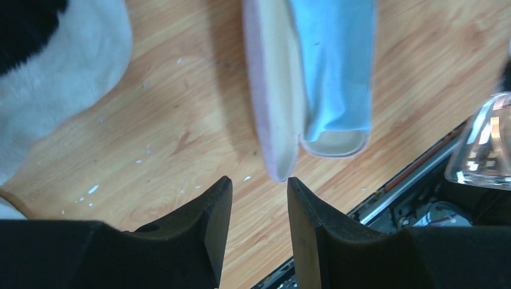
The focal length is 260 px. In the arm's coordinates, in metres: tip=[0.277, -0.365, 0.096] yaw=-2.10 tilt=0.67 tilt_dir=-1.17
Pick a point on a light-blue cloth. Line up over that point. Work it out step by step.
Light-blue cloth: at (334, 65)
Going straight down, the gripper lands at: (218, 137)
Offset right in the image ≈ 0.097 m
Offset up in the image ≈ 0.059 m
Image right, in the arm's axes = (cos(yaw), sin(yaw)) = (cos(-2.10), sin(-2.10)) = (-0.505, -0.863)
Image up, in the arm's axes = (-sin(yaw), cos(yaw)) = (0.863, -0.505)
Move = offset right * image right + offset up * image up = 0.097 * (-0.505, -0.863) + 0.059 * (0.863, -0.505) = (0.002, -0.114) m
Goal = tip + move = (0.277, -0.365) + (0.002, -0.114) = (0.279, -0.479) m
Length of the move = sqrt(0.002^2 + (-0.114)^2) = 0.114 m
Lined up before the move (within 0.02 m)? 0.114 >= 0.02, so no
